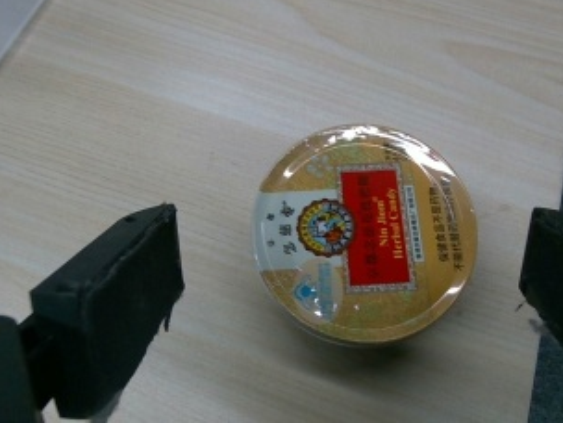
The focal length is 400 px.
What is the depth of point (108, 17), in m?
0.182
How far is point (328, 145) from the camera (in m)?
0.133
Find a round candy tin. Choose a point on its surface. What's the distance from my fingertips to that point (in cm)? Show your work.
Where the fingertips would meet: at (346, 223), depth ≈ 11.2 cm
Round candy tin: at (365, 232), depth ≈ 12.3 cm
Forward = object depth - fingertip depth = 12.3 - 11.2 = 1.1 cm
Right of the fingertips ≈ 0.7 cm
Down from the fingertips ≈ 0.3 cm
Total distance = √(forward² + right² + down²) = √(1.1² + 0.7² + 0.3²) = 1.3 cm
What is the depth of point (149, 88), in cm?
16.9
